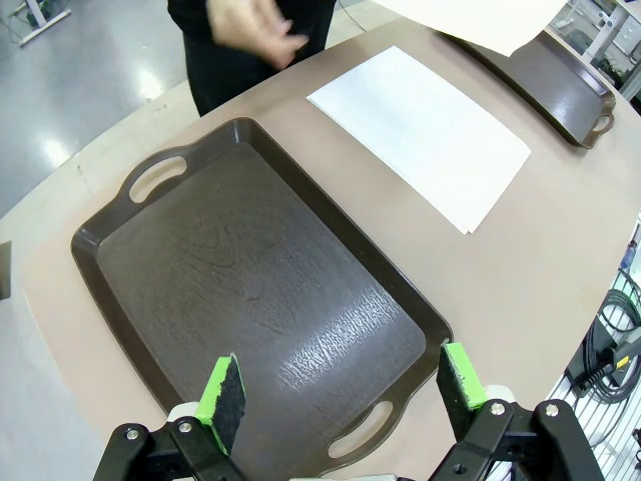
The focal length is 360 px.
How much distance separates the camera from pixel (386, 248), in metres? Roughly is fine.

0.43 m.

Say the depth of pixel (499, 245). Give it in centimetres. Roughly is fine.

44 cm.

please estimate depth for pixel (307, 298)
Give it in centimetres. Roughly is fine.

39 cm.

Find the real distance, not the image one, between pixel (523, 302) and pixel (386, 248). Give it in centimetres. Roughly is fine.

20 cm.

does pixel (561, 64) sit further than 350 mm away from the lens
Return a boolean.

True

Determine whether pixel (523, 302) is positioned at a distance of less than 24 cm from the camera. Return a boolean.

False

